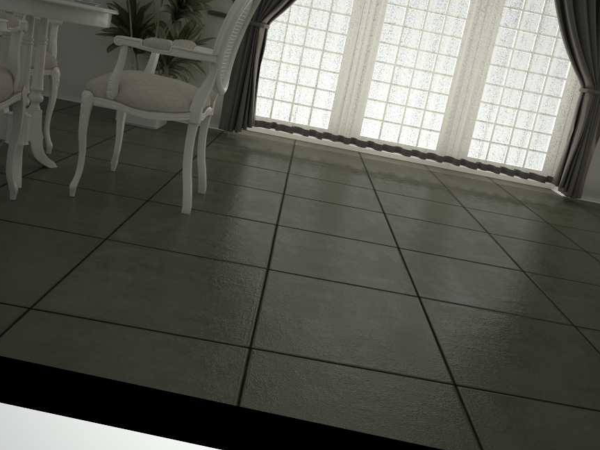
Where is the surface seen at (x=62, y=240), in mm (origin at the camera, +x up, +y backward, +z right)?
(-53, -2239, -851)

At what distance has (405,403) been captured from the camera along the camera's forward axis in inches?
64.5

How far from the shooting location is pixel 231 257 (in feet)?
7.86

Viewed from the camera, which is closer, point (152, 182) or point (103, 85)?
point (103, 85)

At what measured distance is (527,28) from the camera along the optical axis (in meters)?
4.86

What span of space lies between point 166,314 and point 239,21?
1.45 meters

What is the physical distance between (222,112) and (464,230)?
7.88 feet

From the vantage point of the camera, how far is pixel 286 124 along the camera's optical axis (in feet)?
16.9

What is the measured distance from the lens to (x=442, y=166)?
5523 mm

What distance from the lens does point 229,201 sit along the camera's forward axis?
3149 millimetres

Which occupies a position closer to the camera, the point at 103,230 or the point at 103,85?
the point at 103,230

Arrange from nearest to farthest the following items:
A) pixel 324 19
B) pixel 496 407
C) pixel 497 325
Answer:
pixel 496 407, pixel 497 325, pixel 324 19

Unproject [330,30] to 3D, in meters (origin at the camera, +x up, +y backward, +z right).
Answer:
(1.59, -4.89, 0.25)

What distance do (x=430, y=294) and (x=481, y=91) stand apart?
3.18m

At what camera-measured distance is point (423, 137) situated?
5145 mm

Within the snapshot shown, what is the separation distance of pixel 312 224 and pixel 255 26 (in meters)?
2.32

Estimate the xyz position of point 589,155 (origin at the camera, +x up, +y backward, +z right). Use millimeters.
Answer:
(575, -5044, 2432)

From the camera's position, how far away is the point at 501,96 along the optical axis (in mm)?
5053

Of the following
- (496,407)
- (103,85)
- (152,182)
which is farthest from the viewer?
(152,182)

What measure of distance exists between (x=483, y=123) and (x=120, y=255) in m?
3.71

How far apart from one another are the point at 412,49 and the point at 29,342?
413 cm

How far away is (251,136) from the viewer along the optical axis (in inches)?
205

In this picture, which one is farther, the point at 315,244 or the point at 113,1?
the point at 113,1
